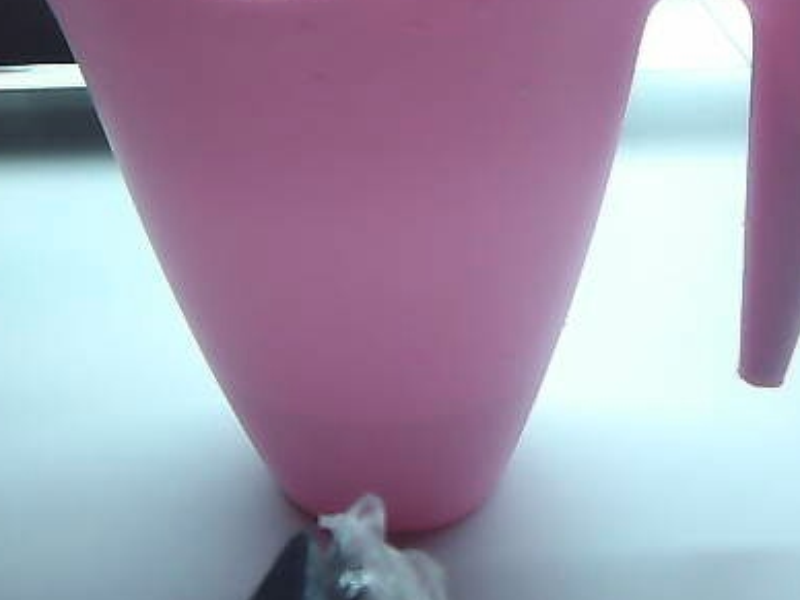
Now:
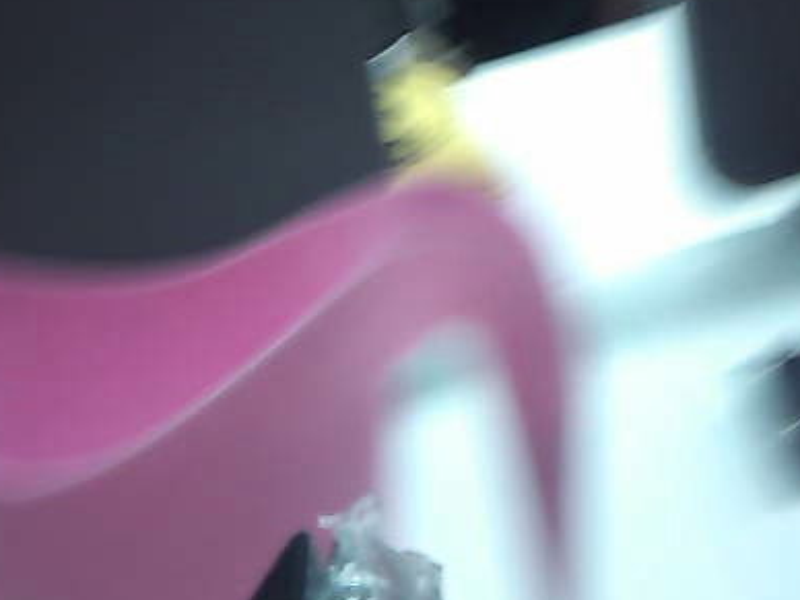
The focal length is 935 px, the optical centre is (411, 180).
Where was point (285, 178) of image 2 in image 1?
out of view
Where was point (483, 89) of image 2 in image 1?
out of view
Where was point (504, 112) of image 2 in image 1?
out of view
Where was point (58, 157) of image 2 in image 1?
out of view
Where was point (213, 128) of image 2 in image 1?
out of view
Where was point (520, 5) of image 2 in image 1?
out of view
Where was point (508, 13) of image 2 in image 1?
out of view
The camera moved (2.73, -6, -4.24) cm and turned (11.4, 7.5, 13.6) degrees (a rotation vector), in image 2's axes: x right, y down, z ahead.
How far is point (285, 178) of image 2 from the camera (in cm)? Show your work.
Match in image 1: out of view, so can't triangulate
Depth by eye ≈ 62.8 cm
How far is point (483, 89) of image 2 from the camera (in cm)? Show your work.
Match in image 1: out of view, so can't triangulate
Depth by eye ≈ 130.7 cm
